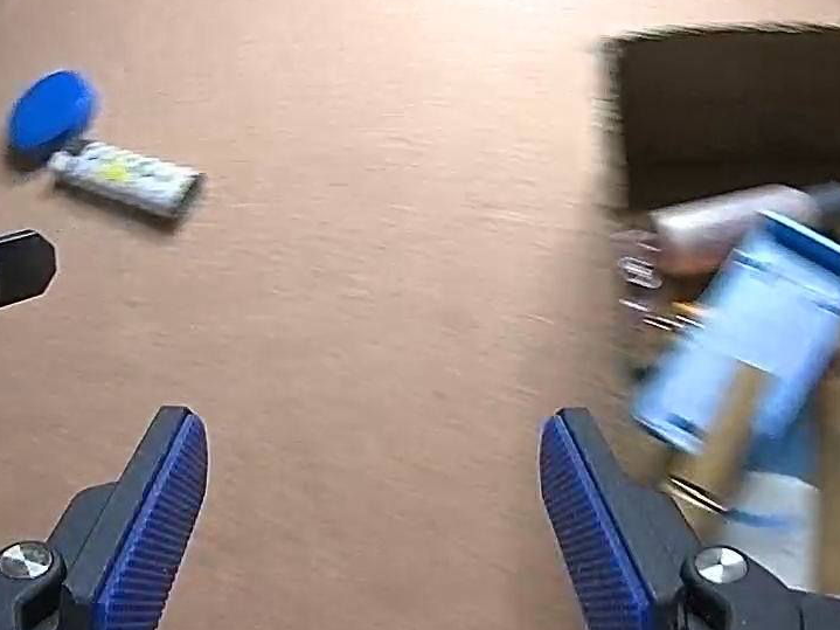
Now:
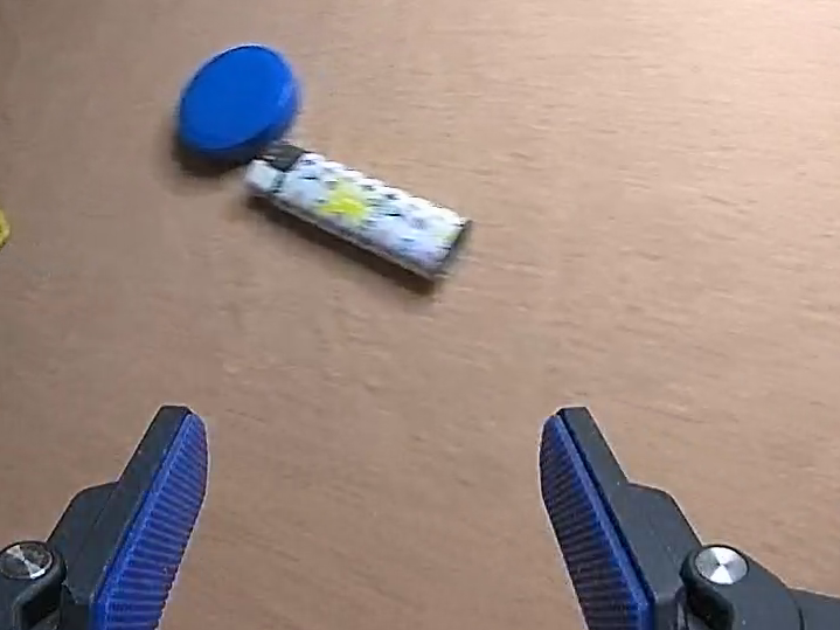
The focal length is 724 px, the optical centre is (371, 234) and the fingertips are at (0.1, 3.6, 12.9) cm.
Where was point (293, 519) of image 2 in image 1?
[85, 412]
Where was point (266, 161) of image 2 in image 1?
[64, 151]
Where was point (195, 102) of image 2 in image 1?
[20, 117]
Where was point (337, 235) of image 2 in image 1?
[108, 196]
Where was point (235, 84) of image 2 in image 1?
[49, 100]
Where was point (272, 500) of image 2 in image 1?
[65, 398]
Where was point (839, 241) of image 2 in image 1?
[502, 156]
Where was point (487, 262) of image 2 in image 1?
[216, 203]
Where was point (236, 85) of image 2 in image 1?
[49, 101]
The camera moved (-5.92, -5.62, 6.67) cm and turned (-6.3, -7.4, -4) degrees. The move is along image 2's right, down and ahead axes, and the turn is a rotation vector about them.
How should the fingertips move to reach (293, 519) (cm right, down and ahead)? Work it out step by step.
In image 1: (85, 412)
Lens distortion: noticeable, but triangulation still works here
Without the rotation = (85, 412) rotated by (6.3, 7.4, 4) degrees = (184, 308)
Shift in y = 308 - 519 = -211 px
Pixels from centre = 308 - 234 = 74 px
Depth = (focal length * move down - pixels from centre * move ahead) / shift = (724 * (-5.62) - 74 * 6.67) / (-211) = (-4068.88 - 493.58) / (-211) = -4562.46 / (-211) = 21.6 cm
Right of the camera: about -2.4 cm
Down from the camera: about 9.0 cm
From the fingertips = (right, down, depth) - fingertips = (-2.4, 9.0, 21.6) - (0.1, 3.6, 12.9) = (-2.5, 5.4, 8.7) cm
Is that point where the fingertips would close? no
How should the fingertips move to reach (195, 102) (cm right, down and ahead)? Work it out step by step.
In image 1: (20, 117)
Lens distortion: too large to triangulate
Depth: about 27.6 cm
Right of the camera: about -6.9 cm
Down from the camera: about -5.2 cm
From the fingertips = (right, down, depth) - fingertips = (-6.9, -5.2, 27.6) - (0.1, 3.6, 12.9) = (-7.0, -8.8, 14.7) cm
Is that point where the fingertips would close? no
